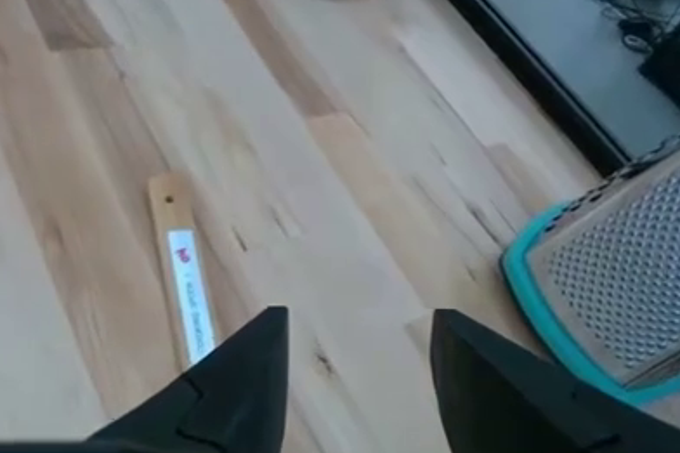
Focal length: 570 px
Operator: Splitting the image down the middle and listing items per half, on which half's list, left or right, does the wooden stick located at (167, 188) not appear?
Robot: Right.
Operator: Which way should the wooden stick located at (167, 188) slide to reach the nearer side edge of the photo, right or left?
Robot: Left.
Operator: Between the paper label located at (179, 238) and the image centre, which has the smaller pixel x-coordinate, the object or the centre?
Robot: The object.
